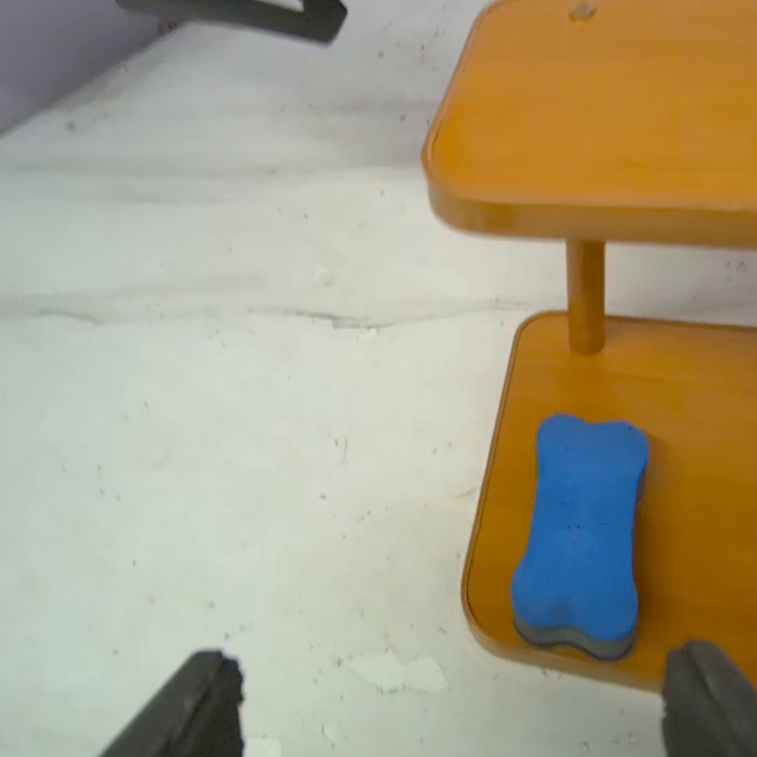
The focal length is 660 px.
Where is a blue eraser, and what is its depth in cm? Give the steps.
Location: (573, 584)
Edges: (569, 644), (599, 424)
Apparent span = √((599 - 569)² + (644 - 424)²) = 222 px
Actual span ≈ 6.7 cm
Distance = focal length × actual span / apparent span = 660 × 6.7 / 222 = 19.9 cm
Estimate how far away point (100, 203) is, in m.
0.434
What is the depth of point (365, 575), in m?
0.240
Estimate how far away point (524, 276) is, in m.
0.329
